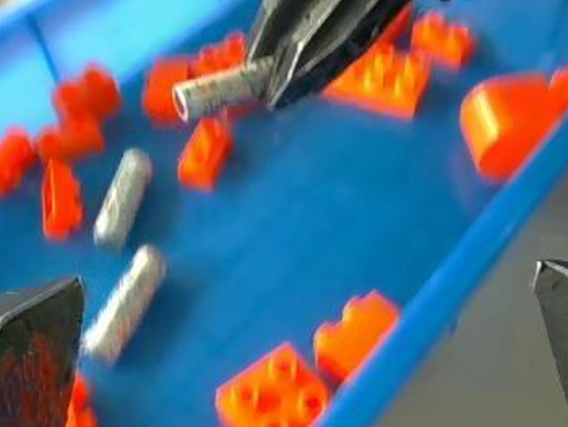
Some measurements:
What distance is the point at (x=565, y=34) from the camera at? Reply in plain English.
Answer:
The point at (x=565, y=34) is at a depth of 28.4 cm.
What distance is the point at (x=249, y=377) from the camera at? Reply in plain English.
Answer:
The point at (x=249, y=377) is at a depth of 19.6 cm.
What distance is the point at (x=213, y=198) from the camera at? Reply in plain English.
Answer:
The point at (x=213, y=198) is at a depth of 26.1 cm.
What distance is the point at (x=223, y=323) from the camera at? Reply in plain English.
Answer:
The point at (x=223, y=323) is at a depth of 22.3 cm.
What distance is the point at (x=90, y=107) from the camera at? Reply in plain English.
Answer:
The point at (x=90, y=107) is at a depth of 28.9 cm.
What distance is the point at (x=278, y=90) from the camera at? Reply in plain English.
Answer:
The point at (x=278, y=90) is at a depth of 25.0 cm.
